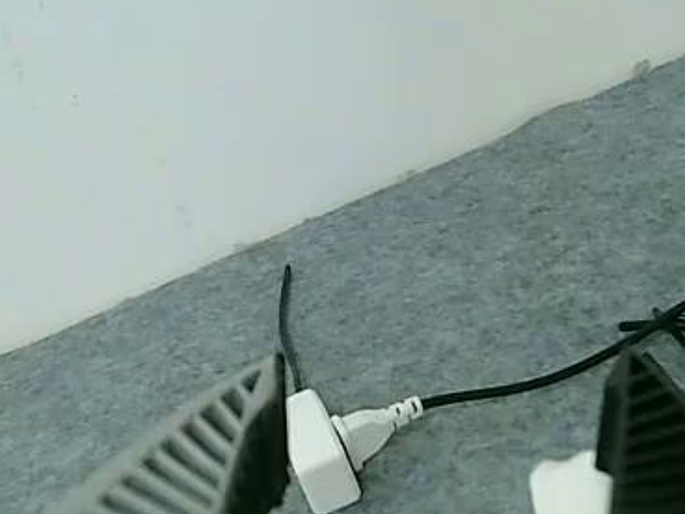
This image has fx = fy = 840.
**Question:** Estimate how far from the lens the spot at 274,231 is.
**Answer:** Approximately 53.5 cm.

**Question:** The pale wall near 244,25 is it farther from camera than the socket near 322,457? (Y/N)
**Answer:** Y.

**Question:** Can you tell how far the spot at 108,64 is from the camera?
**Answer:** Approximately 45.7 cm.

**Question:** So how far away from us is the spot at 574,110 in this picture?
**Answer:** Approximately 56.4 cm.

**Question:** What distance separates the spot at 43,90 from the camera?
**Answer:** Approximately 45.0 cm.

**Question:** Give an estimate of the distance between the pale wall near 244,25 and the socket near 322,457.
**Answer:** Approximately 25.7 cm.

